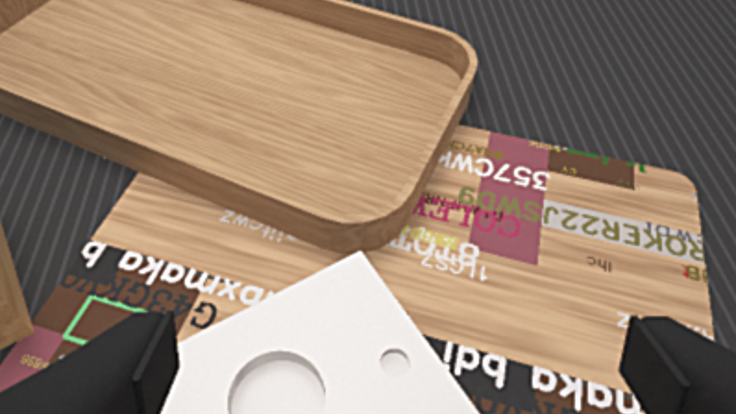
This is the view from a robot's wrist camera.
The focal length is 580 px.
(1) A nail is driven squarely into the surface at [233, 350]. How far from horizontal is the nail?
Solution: 90 degrees
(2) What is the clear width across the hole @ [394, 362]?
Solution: 0.5 inches
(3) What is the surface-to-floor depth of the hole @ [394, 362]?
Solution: 0.2 inches
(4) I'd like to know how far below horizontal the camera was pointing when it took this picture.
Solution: 52 degrees
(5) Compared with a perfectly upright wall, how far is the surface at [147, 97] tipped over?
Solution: 90 degrees
